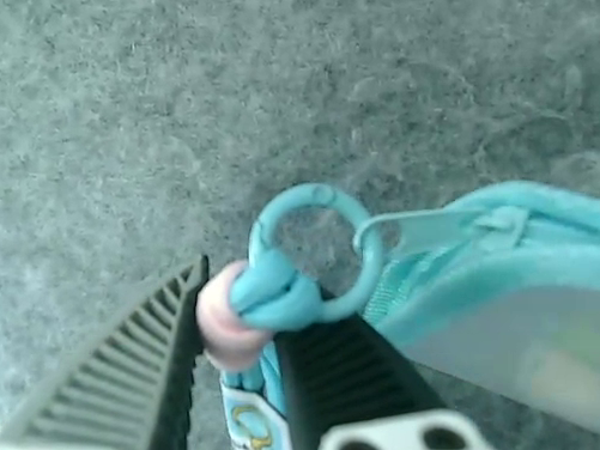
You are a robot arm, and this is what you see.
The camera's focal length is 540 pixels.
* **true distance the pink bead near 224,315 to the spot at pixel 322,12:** 14.0 cm
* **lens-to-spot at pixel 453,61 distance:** 19.3 cm
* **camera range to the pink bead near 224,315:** 9.4 cm
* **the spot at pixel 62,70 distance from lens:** 19.4 cm
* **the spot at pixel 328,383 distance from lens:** 8.9 cm
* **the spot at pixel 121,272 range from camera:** 18.5 cm
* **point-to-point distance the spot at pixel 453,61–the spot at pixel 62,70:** 14.1 cm
